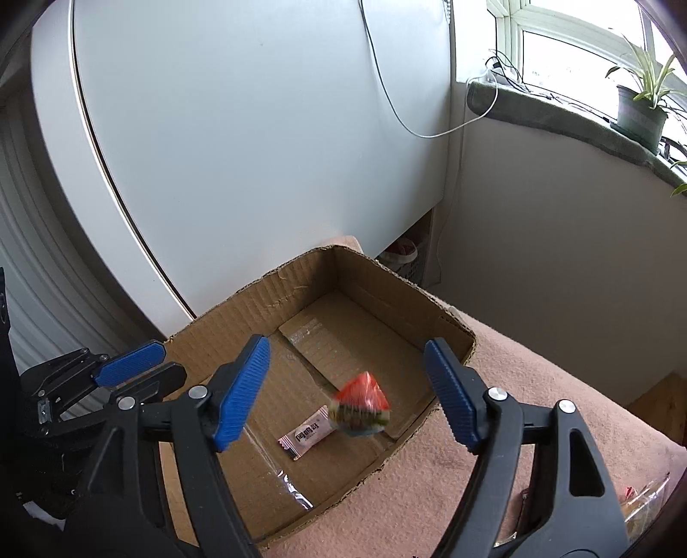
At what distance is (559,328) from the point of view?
1.803 feet

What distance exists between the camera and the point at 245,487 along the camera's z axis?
0.466 feet

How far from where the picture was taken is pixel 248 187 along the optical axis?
252 millimetres

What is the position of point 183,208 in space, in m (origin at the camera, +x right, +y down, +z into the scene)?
(-0.149, -0.057, 0.206)

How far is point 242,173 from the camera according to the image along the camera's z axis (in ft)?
0.78

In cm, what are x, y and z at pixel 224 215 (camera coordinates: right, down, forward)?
(-12.2, -5.6, 24.4)

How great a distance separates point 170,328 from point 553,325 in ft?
2.78

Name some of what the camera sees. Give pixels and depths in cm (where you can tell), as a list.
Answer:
- open cardboard box (274, 296): 23.9 cm
- clear bag (643, 510)
- pink sachet (307, 433): 17.8 cm
- pink cloth (515, 386): 18.4 cm

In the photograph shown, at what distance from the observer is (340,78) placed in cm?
26.2

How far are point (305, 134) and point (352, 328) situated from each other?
21.8 cm

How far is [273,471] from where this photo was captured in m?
0.15

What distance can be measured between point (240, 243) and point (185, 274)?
0.07m

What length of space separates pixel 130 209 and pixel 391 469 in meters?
0.29

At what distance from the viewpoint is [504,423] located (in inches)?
2.18

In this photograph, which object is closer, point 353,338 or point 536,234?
point 353,338

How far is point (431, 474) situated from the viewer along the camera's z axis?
0.481 ft

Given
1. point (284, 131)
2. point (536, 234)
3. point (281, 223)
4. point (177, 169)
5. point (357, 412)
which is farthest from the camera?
point (536, 234)
